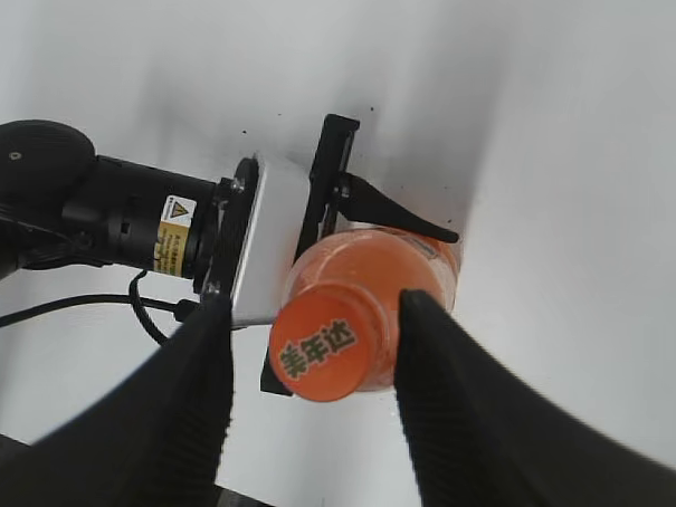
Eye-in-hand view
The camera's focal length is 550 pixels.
What lateral correction lines the TCP up with the cap at (319, 356)?

right by 0.1 cm

What is the depth gap between the gripper fingertips and the cap at (319, 356), along the approach direction only?

1.4 cm

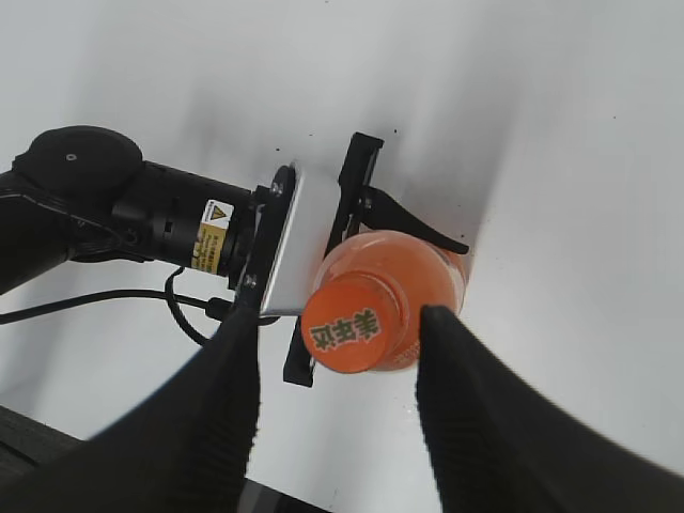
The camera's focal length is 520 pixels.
What lateral correction lines the TCP up with the cap at (357, 324)?

right by 0.6 cm

What is the depth gap between the gripper fingertips and the cap at (357, 324), along the approach direction only?

2.8 cm

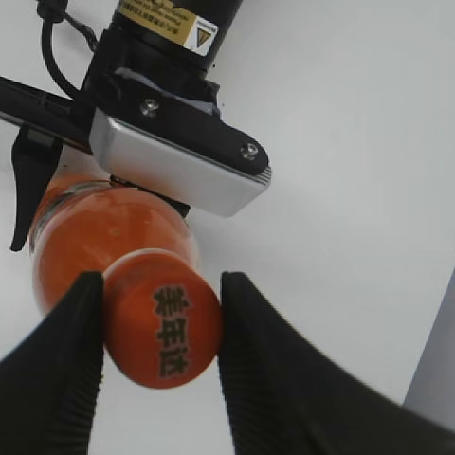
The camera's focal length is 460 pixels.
What lateral correction lines the TCP up with the cap at (160, 327)?

left by 0.1 cm

